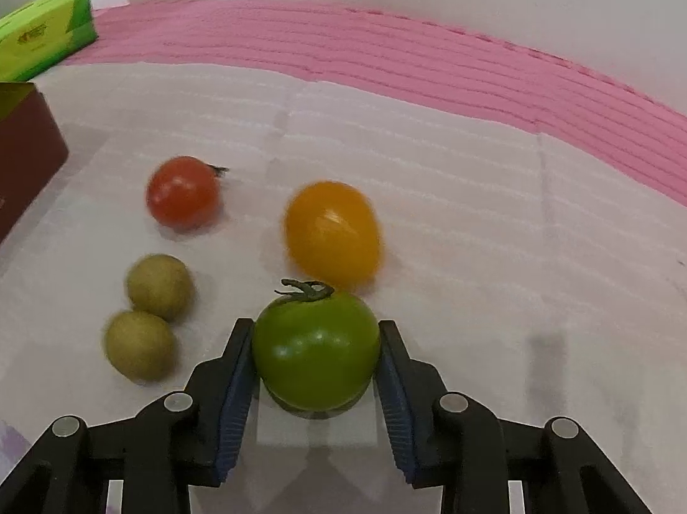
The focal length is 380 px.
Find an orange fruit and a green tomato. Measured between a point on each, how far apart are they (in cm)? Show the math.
Orange fruit: at (331, 226), depth ≈ 12.4 cm
Green tomato: at (317, 341), depth ≈ 9.7 cm
Gap across the image ≈ 3.1 cm
Depth gap = 12.4 - 9.7 = 2.7 cm
Distance = √(gap across the image² + depth gap²) = √(3.1² + 2.7²) = 4.1 cm
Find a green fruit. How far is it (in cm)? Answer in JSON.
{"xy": [158, 282], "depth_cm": 12.2}
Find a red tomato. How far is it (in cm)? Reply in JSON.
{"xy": [182, 192], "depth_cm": 14.5}
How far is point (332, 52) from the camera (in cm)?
26.2
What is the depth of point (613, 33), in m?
0.237
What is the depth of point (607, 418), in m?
0.102
